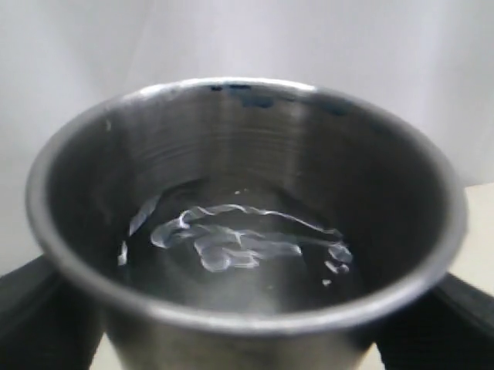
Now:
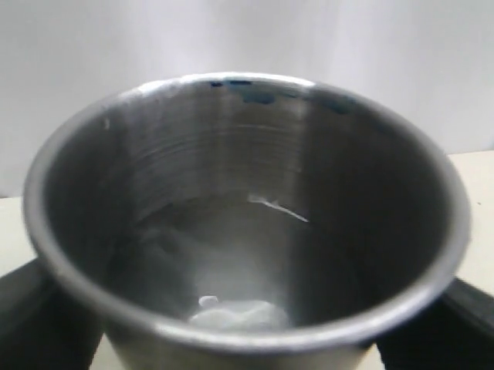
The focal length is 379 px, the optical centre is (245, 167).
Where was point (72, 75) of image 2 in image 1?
out of view
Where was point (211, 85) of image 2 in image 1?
moved
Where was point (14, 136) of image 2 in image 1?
out of view
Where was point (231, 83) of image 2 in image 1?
moved
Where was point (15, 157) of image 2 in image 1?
out of view
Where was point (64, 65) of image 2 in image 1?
out of view
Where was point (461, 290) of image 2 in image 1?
on the gripper
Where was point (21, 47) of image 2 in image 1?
out of view
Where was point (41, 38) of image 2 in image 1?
out of view
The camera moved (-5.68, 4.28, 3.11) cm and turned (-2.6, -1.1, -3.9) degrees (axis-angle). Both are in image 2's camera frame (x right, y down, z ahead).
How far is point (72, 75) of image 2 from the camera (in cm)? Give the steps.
In image 1: out of view, so can't triangulate
Depth ≈ 20.8 cm
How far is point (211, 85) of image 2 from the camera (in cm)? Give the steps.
In image 1: it moved, so can't triangulate
Depth ≈ 12.0 cm
